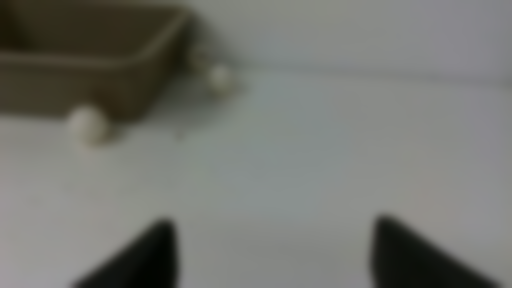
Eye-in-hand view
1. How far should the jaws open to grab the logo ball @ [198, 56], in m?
0.039 m
